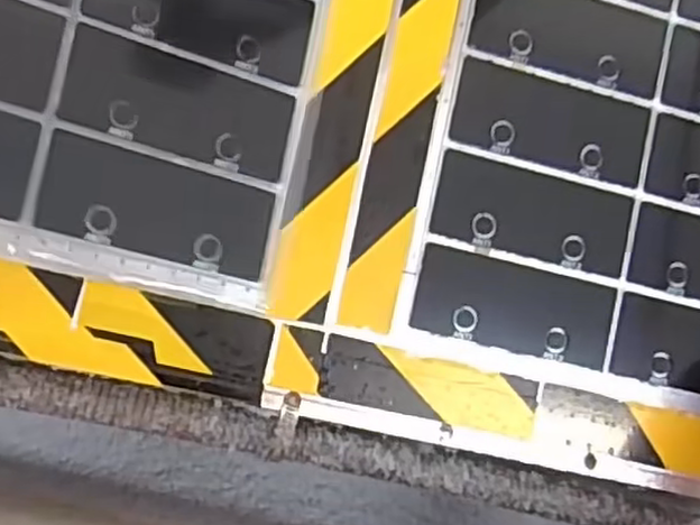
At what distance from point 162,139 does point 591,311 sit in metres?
0.291

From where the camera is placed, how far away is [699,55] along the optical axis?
545 millimetres

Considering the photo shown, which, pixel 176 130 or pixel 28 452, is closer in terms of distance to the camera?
pixel 176 130

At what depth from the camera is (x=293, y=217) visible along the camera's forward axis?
0.470 m

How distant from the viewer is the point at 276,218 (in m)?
0.466

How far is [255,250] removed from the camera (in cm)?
45.8

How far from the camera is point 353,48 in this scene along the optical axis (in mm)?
489

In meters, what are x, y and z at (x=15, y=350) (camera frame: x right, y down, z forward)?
(-0.192, 0.051, 0.429)

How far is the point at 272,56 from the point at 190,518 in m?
0.336

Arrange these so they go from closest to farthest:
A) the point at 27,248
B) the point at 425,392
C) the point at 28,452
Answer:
the point at 27,248
the point at 425,392
the point at 28,452

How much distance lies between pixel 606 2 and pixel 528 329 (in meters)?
0.218

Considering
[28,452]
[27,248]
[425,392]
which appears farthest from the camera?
[28,452]

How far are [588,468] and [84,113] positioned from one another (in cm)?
37.3

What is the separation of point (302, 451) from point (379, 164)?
7.29 inches

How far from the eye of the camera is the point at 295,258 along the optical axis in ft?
1.537

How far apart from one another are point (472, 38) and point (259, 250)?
0.195 m

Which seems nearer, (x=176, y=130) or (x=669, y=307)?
(x=176, y=130)

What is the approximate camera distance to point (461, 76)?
1.661 feet

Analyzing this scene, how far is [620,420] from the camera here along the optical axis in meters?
0.508

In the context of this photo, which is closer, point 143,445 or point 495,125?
point 495,125

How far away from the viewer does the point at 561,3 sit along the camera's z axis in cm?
52.3

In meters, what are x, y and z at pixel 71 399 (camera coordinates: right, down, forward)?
(-0.169, 0.083, 0.453)

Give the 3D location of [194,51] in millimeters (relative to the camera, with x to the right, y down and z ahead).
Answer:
(-90, -120, 447)
